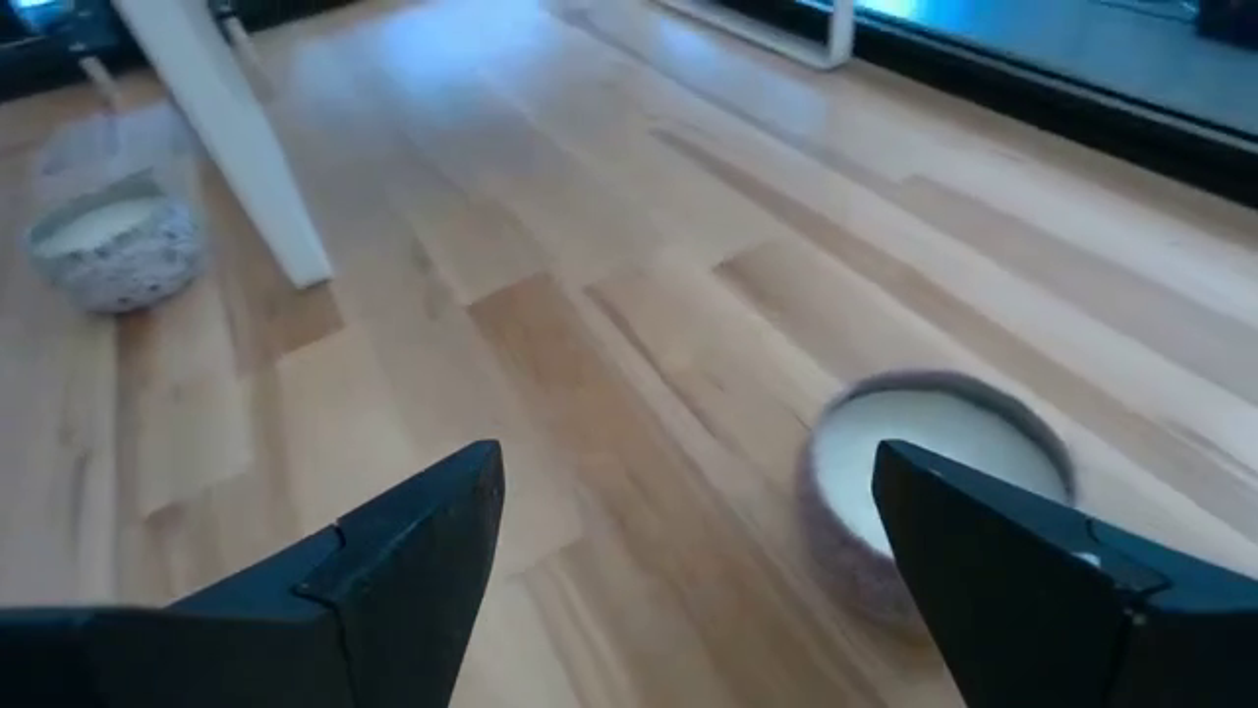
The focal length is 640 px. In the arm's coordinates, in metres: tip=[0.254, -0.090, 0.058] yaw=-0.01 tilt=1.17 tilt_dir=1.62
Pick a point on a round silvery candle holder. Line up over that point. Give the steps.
Round silvery candle holder: at (114, 244)
Going straight down, the gripper lands at: (725, 639)
Error right in the image ≈ -0.235 m
Error up in the image ≈ 0.154 m
Image right, in the arm's axes = (cos(yaw), sin(yaw)) = (cos(-0.01), sin(-0.01)) = (1.000, -0.010)
Image up, in the arm's axes = (-sin(yaw), cos(yaw)) = (0.010, 1.000)
Move = error right · image right + error up · image up = -0.235 · (1.000, -0.010) + 0.154 · (0.010, 1.000) = (-0.233, 0.156) m
New position = tip + move = (0.254, -0.090) + (-0.233, 0.156) = (0.021, 0.066) m
Distance to move = √((-0.233)² + 0.156²) = 0.280 m
Lined up to begin with (within 0.02 m)? 0.280 ≥ 0.02, so no
